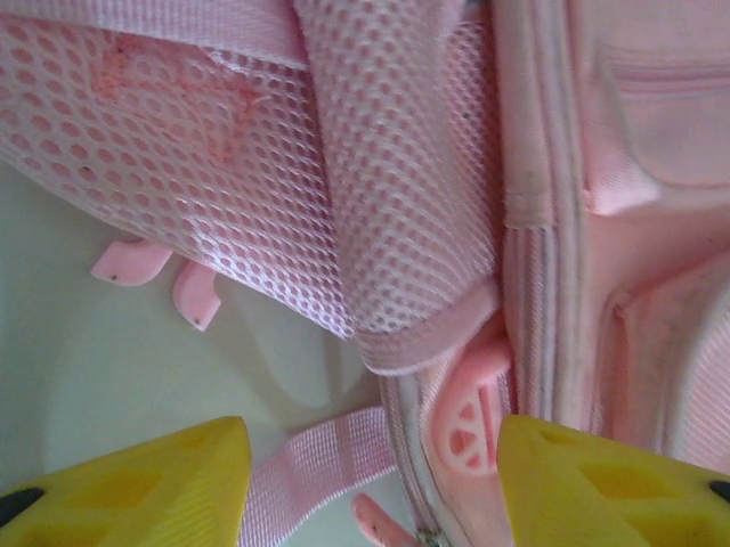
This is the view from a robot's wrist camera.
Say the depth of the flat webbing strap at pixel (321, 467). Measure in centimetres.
about 13.8cm
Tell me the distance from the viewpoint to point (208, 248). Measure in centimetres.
about 9.2cm
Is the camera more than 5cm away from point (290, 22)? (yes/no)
yes
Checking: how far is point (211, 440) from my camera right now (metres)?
about 0.079m
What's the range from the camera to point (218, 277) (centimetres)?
about 11.2cm
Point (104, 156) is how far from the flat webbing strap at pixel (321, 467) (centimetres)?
about 10.5cm
